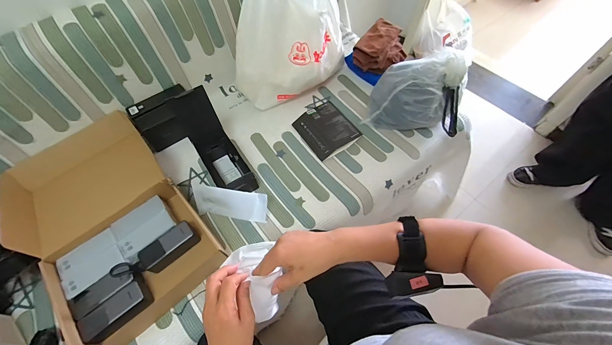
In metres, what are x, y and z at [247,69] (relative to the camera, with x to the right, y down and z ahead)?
(-0.184, -0.324, 0.836)

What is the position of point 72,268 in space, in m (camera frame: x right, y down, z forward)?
(-0.549, 0.226, 0.628)

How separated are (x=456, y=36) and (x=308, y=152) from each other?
1.312 m

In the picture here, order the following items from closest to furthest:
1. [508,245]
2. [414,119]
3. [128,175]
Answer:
[508,245], [414,119], [128,175]

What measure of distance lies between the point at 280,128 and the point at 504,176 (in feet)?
3.531

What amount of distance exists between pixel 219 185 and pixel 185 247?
0.176 m

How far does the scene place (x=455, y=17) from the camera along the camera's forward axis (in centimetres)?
154.1

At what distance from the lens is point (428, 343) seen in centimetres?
27.4

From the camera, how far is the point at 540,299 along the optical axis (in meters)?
0.238

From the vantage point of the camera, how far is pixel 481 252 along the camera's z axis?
33.9 centimetres

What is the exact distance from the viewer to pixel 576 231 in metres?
1.128

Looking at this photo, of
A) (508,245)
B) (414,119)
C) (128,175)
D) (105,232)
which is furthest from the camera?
(128,175)

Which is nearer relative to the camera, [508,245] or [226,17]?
[508,245]

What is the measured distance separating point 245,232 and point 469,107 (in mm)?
1597

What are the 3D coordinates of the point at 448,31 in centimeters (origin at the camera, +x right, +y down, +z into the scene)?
(82.5, -81.4, 154.6)

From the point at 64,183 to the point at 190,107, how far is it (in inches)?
19.20

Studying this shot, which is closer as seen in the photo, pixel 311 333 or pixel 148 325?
pixel 148 325

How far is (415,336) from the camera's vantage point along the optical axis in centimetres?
28.9

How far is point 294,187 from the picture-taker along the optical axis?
76.6 cm

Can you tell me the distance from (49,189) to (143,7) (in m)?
0.585

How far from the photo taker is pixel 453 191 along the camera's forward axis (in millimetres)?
1142

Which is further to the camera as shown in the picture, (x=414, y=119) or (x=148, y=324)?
(x=414, y=119)

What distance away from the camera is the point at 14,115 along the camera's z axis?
0.680 metres
